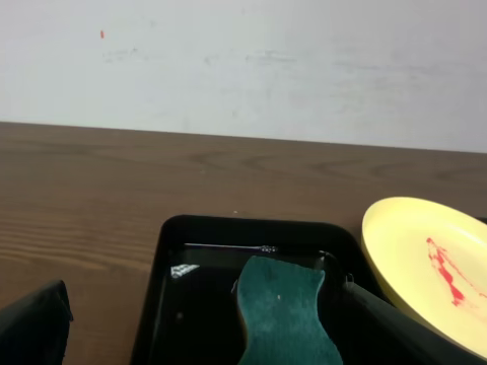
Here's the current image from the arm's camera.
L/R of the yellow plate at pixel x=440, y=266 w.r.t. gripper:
Right.
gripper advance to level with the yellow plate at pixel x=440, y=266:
176 millimeters.
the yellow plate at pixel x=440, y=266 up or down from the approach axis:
Down.
